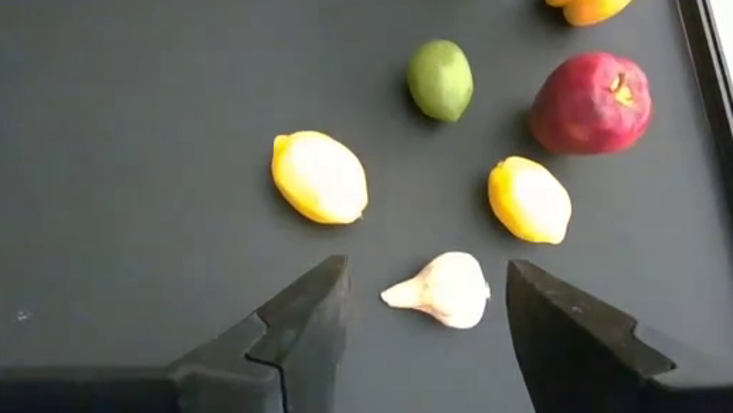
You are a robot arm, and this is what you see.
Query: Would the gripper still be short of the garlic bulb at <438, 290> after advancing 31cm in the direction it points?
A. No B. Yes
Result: A.
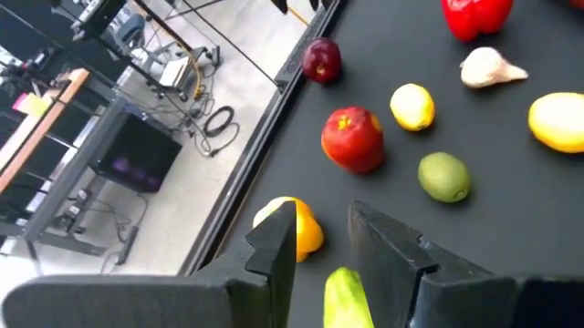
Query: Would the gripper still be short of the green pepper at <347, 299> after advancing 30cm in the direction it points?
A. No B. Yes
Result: A.
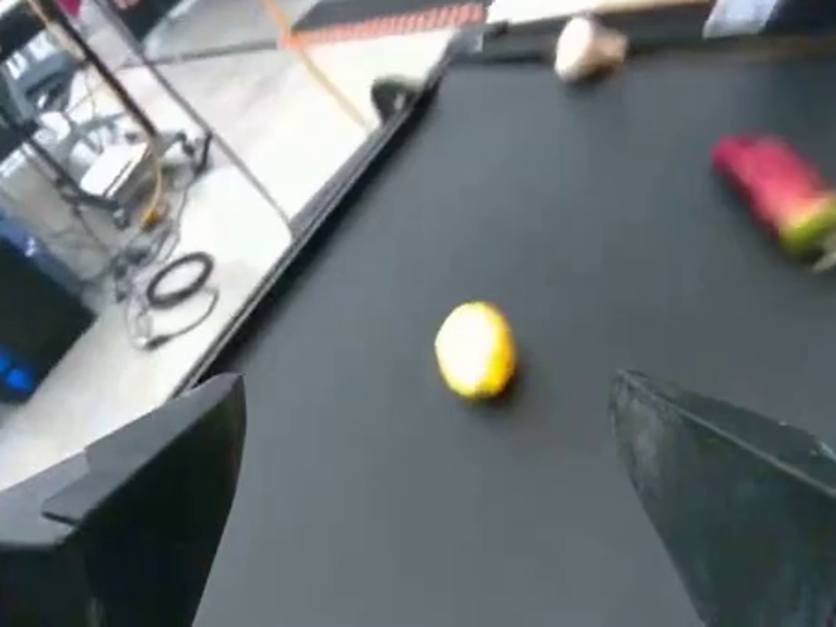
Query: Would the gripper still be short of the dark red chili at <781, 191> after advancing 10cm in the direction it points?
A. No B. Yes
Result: B.
